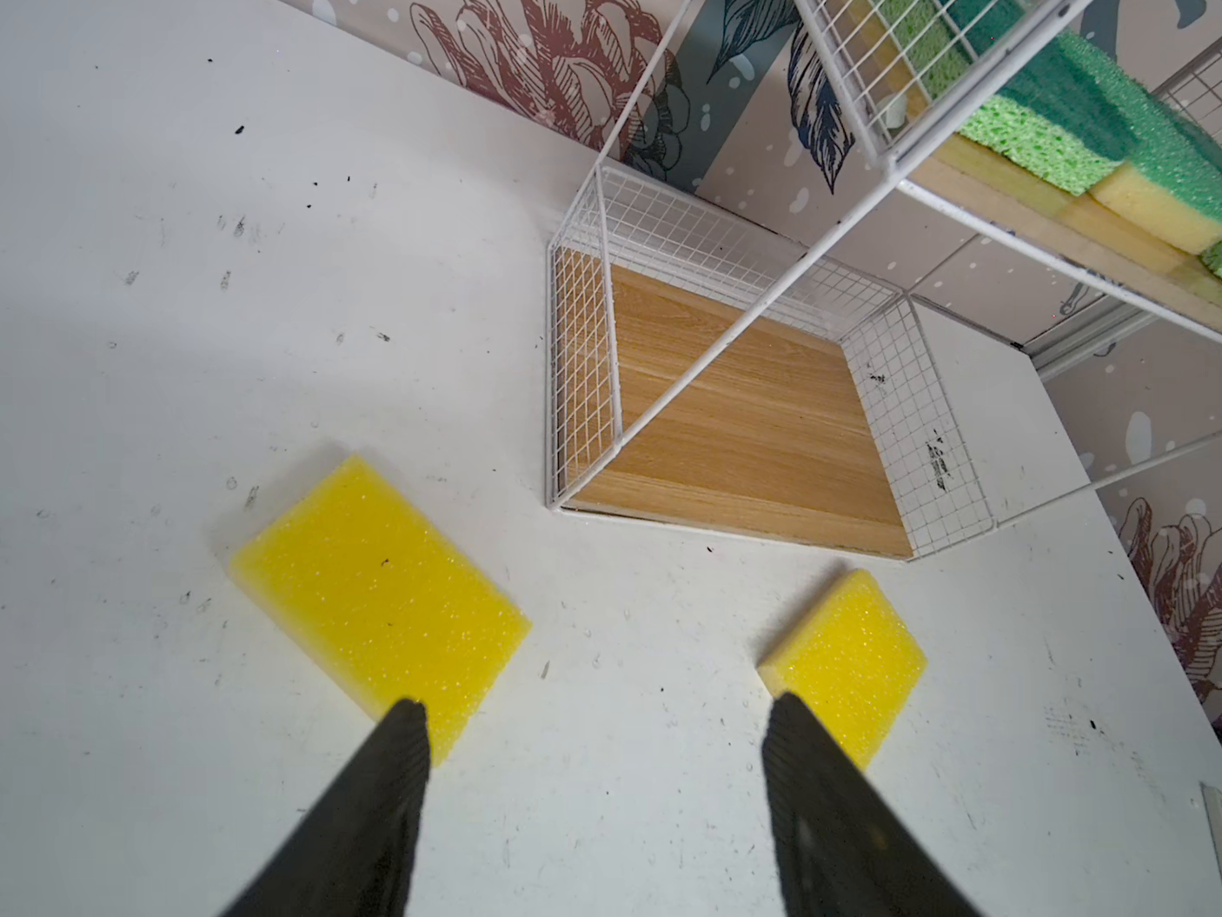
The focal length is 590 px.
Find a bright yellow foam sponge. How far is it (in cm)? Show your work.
Location: (350, 569)
Endpoints: (289, 510), (481, 699)
Apparent size = √((481 - 289)² + (699 - 510)²) = 269 px
Actual size ≈ 11.3 cm
Depth = focal length × actual size / apparent size = 590 × 11.3 / 269 = 24.8 cm
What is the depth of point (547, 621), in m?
0.305
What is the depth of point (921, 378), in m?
0.619
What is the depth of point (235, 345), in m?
0.301
